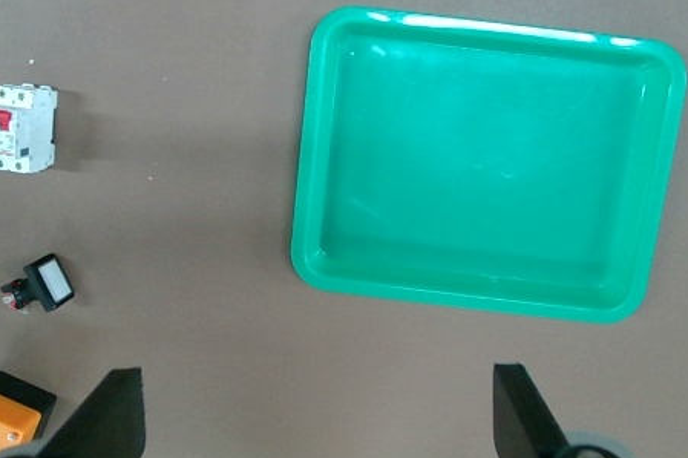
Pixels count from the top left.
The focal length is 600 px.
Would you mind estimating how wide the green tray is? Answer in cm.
33.0 centimeters.
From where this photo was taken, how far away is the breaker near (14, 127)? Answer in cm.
51.0 centimeters.
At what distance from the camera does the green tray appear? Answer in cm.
56.1 centimeters.
